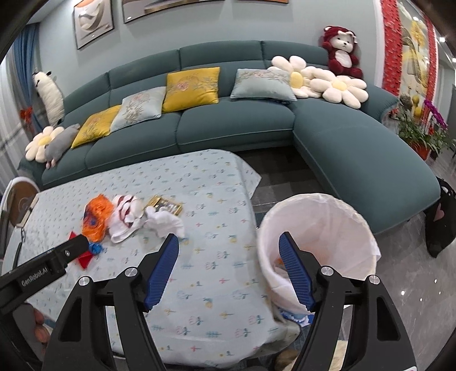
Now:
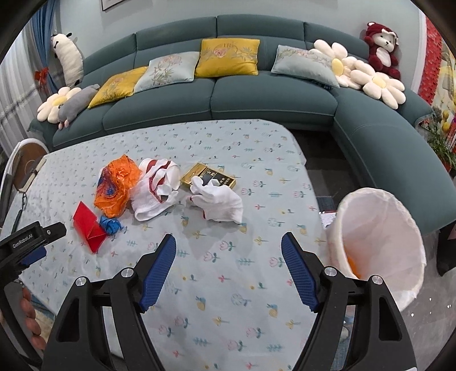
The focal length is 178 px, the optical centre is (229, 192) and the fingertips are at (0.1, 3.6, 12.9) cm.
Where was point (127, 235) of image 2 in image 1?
[107, 253]
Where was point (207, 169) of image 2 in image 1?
[161, 199]
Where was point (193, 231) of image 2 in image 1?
[151, 247]
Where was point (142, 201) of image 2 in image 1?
[115, 228]
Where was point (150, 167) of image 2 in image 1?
[120, 201]
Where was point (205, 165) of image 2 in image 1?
[160, 196]
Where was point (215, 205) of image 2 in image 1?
[160, 225]
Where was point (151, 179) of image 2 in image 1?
[120, 211]
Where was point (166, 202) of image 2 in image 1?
[132, 227]
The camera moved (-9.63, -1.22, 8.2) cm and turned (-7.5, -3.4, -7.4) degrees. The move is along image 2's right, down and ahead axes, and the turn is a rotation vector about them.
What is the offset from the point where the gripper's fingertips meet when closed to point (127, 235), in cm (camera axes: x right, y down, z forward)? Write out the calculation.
Same point in image 1: (107, 253)
Lens distortion: too large to triangulate
Depth ≈ 26.9 cm
Right of the camera ≈ -17.9 cm
Down from the camera ≈ 7.6 cm
Offset = (right, down, depth) - fingertips = (-17.9, 7.6, 26.9) - (0.1, 3.6, 12.9) = (-18.0, 4.0, 14.0) cm
If I closed now, would that point be between the fingertips? no
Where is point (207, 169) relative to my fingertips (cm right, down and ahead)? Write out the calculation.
Same point in image 1: (161, 199)
Lens distortion: too large to triangulate
Depth ≈ 33.9 cm
Right of the camera = (x - centre x) × depth / focal length = (207 - 229) × 33.9 / 178 = -4.2 cm
Down from the camera = (y - centre y) × depth / focal length = (169 - 192) × 33.9 / 178 = -4.4 cm
Offset = (right, down, depth) - fingertips = (-4.2, -4.4, 33.9) - (0.1, 3.6, 12.9) = (-4.3, -8.0, 21.0) cm
If I closed now, would that point be between the fingertips? no
